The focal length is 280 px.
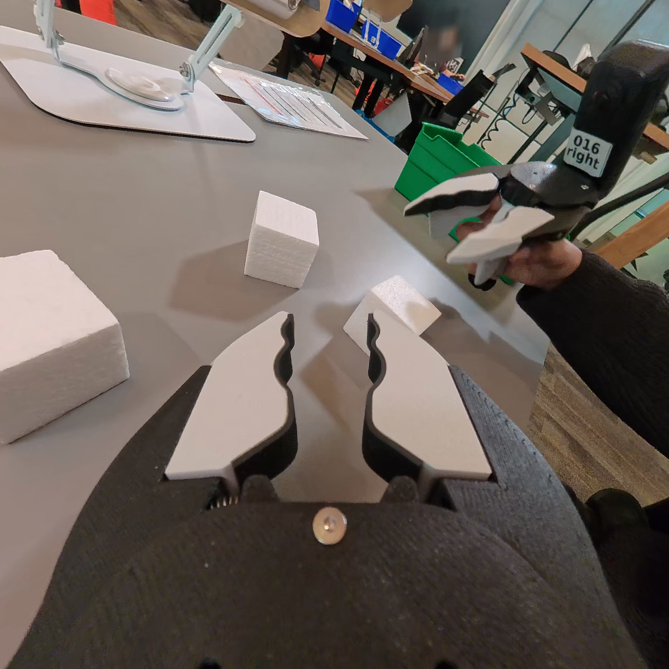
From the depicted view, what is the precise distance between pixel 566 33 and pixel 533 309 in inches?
293.24

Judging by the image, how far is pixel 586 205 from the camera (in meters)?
0.233

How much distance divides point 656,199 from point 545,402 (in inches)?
153.28

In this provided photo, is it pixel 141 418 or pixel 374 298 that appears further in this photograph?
pixel 374 298

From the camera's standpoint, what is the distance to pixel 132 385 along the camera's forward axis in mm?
148

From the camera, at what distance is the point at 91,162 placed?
0.756 ft

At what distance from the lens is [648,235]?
2009mm

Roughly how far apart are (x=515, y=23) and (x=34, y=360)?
7905mm

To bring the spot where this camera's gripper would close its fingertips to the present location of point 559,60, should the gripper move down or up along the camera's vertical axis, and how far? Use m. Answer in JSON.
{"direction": "up", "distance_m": 1.224}

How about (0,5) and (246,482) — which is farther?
(0,5)

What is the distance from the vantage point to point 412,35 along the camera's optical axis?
4.345 m

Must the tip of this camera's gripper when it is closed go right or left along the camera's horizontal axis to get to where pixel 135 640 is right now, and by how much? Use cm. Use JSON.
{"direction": "left", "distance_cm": 2.6}

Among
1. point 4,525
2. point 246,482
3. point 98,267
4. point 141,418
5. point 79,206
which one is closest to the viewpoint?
point 246,482

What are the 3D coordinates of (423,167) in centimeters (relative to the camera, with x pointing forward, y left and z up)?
(46.6, -14.7, 27.7)

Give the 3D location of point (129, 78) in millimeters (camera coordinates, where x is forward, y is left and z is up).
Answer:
(312, 228, 284)

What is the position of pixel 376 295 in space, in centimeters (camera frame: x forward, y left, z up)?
(20.6, -3.0, 2.9)

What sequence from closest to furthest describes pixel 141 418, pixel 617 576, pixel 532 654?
pixel 532 654 → pixel 141 418 → pixel 617 576

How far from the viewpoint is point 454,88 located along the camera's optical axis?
341.9 cm

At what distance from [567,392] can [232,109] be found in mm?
2299

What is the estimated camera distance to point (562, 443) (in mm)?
1491

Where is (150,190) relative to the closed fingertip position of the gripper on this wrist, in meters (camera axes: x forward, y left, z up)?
(0.097, 0.157, 0.114)

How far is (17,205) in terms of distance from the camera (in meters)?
0.181

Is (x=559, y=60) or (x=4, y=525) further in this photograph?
(x=559, y=60)

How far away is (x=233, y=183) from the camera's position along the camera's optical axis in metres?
0.302

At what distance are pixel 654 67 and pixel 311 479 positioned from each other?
1.075 ft

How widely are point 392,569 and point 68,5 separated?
7.244 feet

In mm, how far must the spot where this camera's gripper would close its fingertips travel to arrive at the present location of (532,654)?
122
